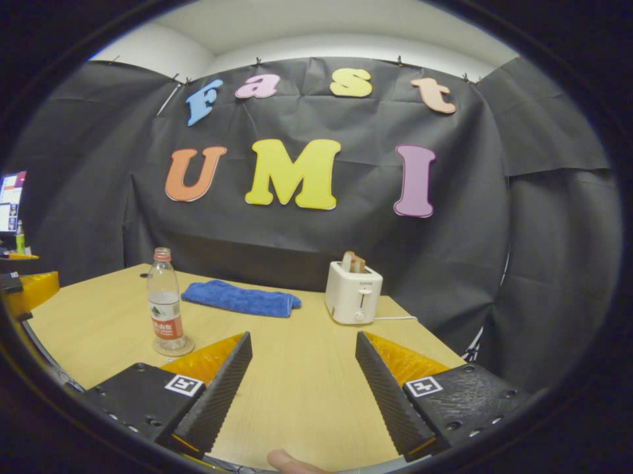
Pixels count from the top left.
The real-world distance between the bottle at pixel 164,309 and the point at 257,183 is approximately 64 centimetres.
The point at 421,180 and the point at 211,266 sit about 90 centimetres from each other.
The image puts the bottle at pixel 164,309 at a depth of 27 centimetres.
